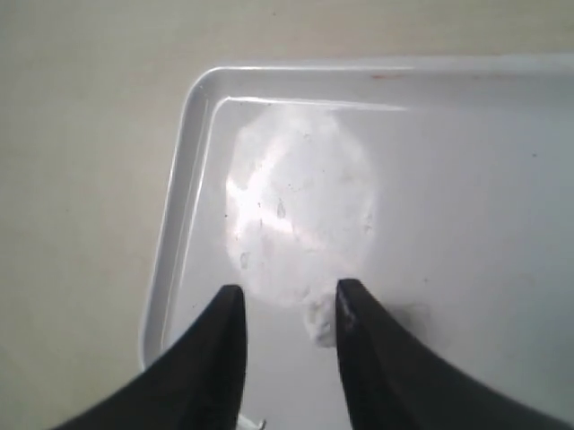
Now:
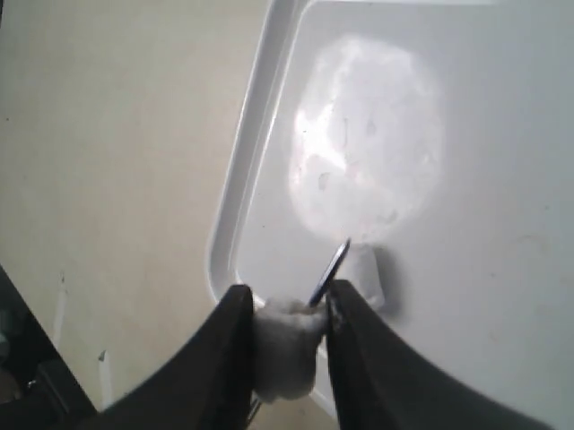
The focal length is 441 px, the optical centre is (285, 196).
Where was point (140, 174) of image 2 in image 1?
[69, 255]
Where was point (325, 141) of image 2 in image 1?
[248, 216]
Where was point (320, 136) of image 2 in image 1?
[244, 211]
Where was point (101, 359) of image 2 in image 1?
out of view
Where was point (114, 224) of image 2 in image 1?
[43, 309]
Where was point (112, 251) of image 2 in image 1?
[41, 339]
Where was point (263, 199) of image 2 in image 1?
[193, 275]
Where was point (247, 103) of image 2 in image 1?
[173, 181]
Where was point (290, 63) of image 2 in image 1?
[212, 142]
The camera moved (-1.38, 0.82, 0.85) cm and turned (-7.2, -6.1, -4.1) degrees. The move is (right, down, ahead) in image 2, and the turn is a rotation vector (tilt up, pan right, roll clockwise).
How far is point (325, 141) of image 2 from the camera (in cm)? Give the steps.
Match in image 1: (248, 216)
Lens distortion: small
With the camera's turn undone = (248, 216) rotated by (7.2, 6.1, 4.1) degrees = (296, 159)
Disparity in x = 296 - 325 = -29 px
Pixels from centre = 296 - 285 = 11 px
Depth = (focal length × move right - pixels from centre × move ahead) / disparity = (441 × (-1.38) - 11 × 0.85) / (-29) = (-608.58 - 9.35) / (-29) = -617.93 / (-29) = 21.3 cm
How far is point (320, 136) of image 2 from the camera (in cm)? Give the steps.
Match in image 1: (244, 211)
Lens distortion: small
With the camera's turn undone = (244, 211) rotated by (7.2, 6.1, 4.1) degrees = (292, 154)
Disparity in x = 292 - 320 = -28 px
Pixels from centre = 292 - 285 = 7 px
Depth = (focal length × move right - pixels from centre × move ahead) / disparity = (441 × (-1.38) - 7 × 0.85) / (-28) = (-608.58 - 5.95) / (-28) = -614.53 / (-28) = 21.9 cm
